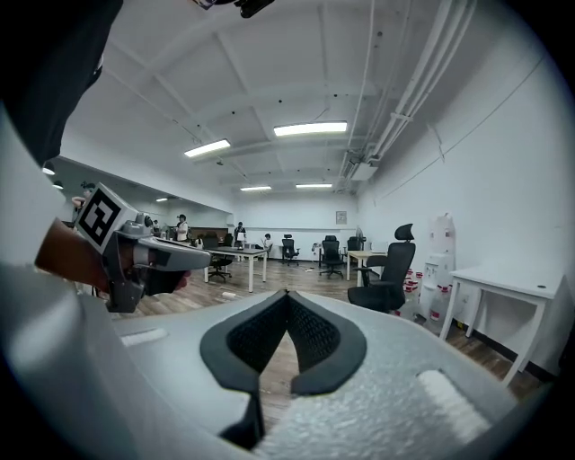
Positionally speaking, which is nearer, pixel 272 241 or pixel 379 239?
pixel 379 239

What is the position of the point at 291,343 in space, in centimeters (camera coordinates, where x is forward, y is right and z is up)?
(107.7, 3.9, -114.5)

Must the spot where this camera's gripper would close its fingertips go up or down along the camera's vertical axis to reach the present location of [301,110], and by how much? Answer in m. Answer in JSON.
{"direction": "up", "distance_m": 2.349}

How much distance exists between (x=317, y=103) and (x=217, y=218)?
19.738 ft

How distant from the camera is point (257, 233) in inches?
232.95

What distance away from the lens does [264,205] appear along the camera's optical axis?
231.45 inches

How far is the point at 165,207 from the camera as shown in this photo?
6.23 m

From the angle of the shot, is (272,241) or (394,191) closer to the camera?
(394,191)

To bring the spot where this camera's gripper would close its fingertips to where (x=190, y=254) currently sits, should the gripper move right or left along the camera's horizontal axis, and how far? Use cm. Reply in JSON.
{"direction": "left", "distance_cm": 12.6}

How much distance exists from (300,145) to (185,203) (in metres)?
6.98

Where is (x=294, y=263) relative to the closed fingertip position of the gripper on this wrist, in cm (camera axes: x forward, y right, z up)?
(499.0, 26.3, -139.1)

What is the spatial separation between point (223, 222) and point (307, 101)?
572.3 cm

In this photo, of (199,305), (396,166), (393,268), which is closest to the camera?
(393,268)

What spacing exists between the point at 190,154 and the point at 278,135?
1.94 metres

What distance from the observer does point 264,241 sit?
18.597 ft

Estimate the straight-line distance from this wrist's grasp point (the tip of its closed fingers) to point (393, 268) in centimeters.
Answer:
166.7

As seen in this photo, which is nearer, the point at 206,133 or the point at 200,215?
the point at 206,133

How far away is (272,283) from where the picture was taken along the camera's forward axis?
2.86m

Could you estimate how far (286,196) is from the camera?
18.710ft

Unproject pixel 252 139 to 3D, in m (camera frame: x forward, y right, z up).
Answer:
(3.078, -0.912, 2.221)

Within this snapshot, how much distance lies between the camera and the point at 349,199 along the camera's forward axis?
5.15m

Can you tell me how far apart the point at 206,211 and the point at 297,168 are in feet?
16.59

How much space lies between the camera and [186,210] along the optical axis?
6.49m

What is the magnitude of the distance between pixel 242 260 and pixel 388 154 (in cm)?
580.1

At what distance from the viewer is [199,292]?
1.99m

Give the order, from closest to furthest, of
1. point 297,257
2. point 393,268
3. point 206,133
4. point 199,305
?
point 393,268, point 199,305, point 206,133, point 297,257

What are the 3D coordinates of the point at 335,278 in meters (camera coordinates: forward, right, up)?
(3.198, 1.214, -1.338)
